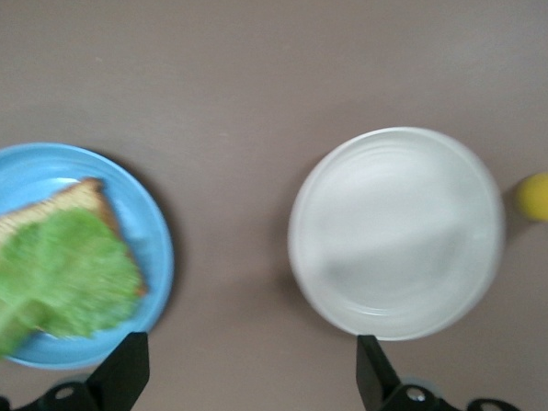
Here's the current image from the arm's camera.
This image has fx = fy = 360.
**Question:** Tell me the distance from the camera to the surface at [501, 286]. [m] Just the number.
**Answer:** 0.348

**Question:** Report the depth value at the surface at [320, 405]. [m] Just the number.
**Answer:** 0.350

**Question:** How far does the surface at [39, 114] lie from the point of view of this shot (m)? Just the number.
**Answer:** 0.324

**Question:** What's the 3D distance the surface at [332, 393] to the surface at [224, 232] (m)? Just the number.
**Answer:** 0.195

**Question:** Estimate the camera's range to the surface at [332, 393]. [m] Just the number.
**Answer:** 0.350

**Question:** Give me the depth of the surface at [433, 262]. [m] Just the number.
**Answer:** 0.337

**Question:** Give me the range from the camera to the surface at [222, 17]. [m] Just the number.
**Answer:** 0.323

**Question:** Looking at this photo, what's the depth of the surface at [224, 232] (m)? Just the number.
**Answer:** 0.336

